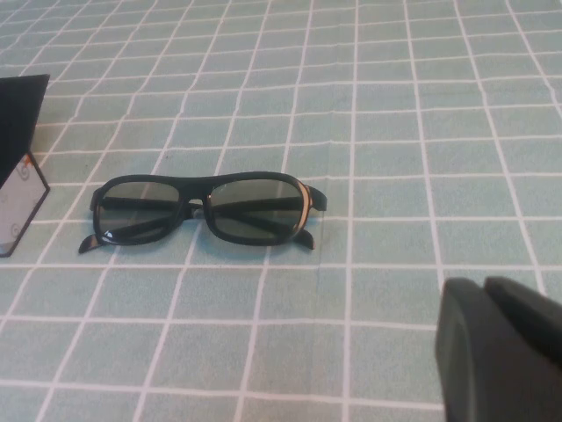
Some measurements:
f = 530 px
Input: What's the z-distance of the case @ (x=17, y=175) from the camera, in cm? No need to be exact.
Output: about 37 cm
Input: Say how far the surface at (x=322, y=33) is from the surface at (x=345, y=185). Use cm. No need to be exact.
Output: about 25 cm
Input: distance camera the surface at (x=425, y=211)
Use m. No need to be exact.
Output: about 0.34 m
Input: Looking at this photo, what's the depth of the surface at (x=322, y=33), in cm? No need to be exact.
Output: about 55 cm
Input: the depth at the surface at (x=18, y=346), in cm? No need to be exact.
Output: about 30 cm
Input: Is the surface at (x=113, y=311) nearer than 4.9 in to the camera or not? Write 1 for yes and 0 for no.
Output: 0
